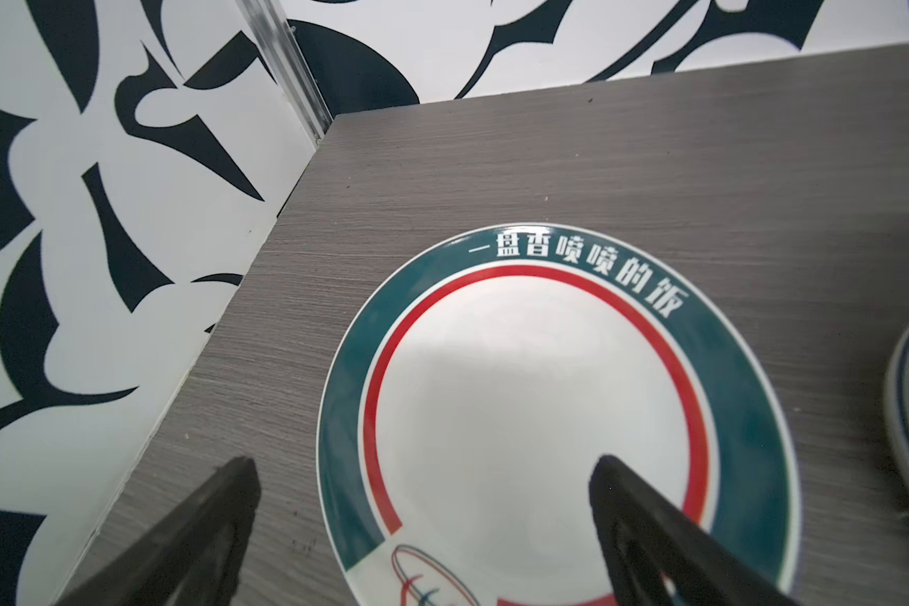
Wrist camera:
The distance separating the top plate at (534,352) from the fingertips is 12 centimetres.
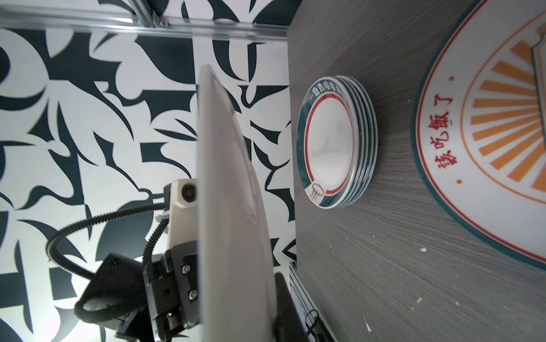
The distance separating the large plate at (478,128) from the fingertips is 19 centimetres.
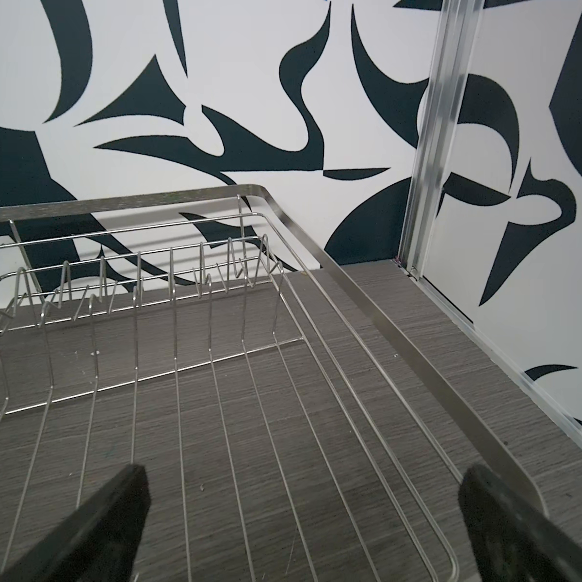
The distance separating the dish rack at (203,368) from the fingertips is 24 centimetres.
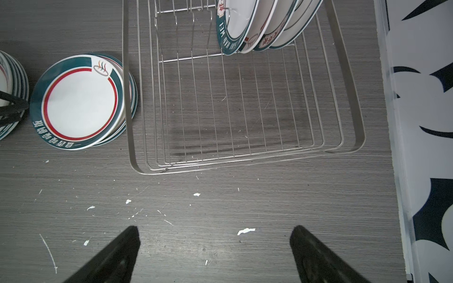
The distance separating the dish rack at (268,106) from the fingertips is 28 centimetres.
